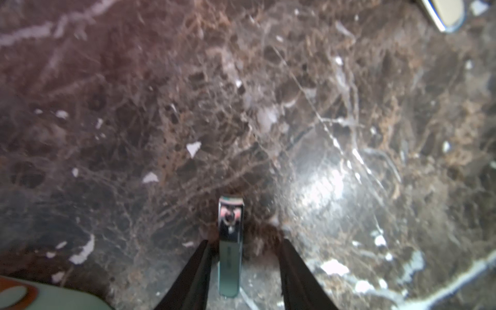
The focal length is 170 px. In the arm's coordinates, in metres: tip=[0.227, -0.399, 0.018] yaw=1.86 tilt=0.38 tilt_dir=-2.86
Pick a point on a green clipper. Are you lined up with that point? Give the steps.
Green clipper: pixel (229, 247)
Going straight down, the gripper lands at: (243, 248)
Offset right in the picture ≈ -0.008 m
Offset up in the picture ≈ 0.005 m
Picture right, in the arm's axes = (cos(yaw), sin(yaw)) = (cos(1.86), sin(1.86)) = (-0.285, 0.958)
Picture up, in the arm's axes = (-sin(yaw), cos(yaw)) = (-0.958, -0.285)
Move = offset right × picture right + offset up × picture up = -0.008 × (-0.285, 0.958) + 0.005 × (-0.958, -0.285) = (-0.003, -0.009) m
Goal = tip + move = (0.227, -0.399) + (-0.003, -0.009) = (0.224, -0.408) m
Length of the move = √((-0.003)² + (-0.009)²) = 0.009 m
Lined up (within 0.02 m)? 0.009 < 0.02, so yes
